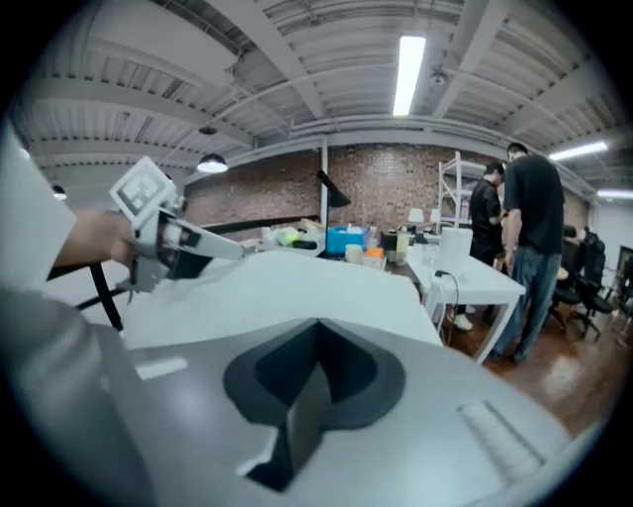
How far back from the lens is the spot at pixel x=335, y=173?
269 cm

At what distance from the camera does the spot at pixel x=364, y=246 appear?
102 cm

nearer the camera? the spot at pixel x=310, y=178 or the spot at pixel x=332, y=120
the spot at pixel x=332, y=120

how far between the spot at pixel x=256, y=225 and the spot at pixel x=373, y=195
212 cm

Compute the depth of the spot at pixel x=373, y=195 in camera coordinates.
255 cm

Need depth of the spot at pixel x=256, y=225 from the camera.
136 cm

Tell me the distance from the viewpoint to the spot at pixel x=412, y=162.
218 cm

